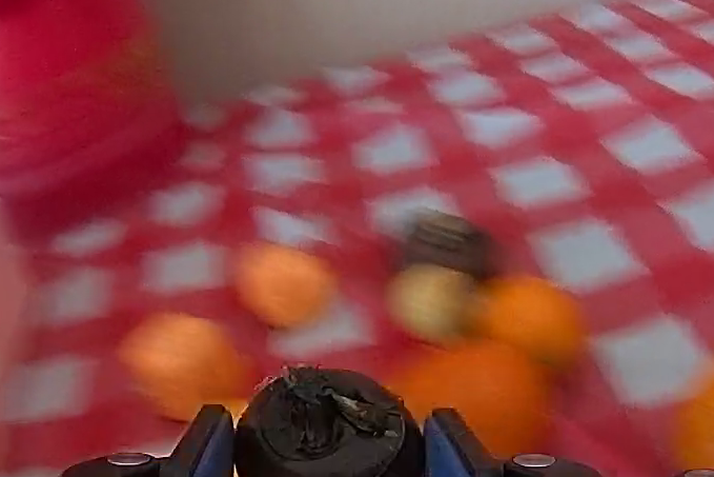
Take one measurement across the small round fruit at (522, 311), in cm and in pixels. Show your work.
Real size ~ 3.5 cm
Edges: (482, 292), (585, 342)
Apparent size = sqrt((585 - 482)**2 + (342 - 292)**2) = 114 px
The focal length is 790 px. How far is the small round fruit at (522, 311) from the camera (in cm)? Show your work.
Depth = focal length * real size / apparent size = 790 * 3.5 / 114 = 24.3 cm
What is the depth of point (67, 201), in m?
0.401
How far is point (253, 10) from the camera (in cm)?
52.0
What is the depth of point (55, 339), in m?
0.324
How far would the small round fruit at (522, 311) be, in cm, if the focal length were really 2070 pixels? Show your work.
Depth = focal length * real size / apparent size = 2070 * 3.5 / 114 = 63.6 cm
